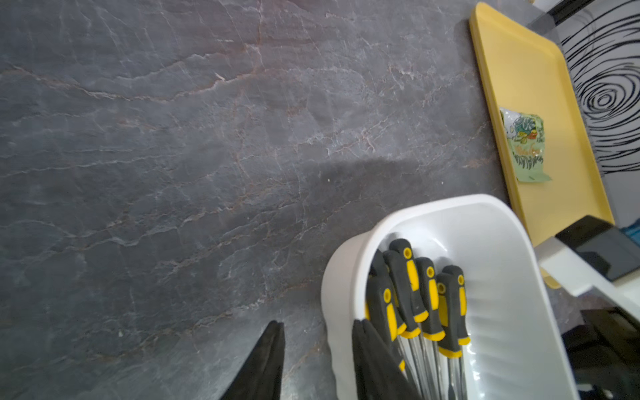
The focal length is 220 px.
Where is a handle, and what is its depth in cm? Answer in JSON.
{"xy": [432, 327], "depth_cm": 16.2}
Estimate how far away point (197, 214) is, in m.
0.14
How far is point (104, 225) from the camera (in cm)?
12.1
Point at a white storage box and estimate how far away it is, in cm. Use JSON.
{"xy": [467, 231], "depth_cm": 17.1}
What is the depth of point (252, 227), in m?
0.15
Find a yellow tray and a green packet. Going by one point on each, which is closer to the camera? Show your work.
Yellow tray: pixel (521, 60), depth ≈ 36.9 cm
Green packet: pixel (523, 125), depth ≈ 31.4 cm
Compare the depths: 31.4 < 36.9
Closer: green packet
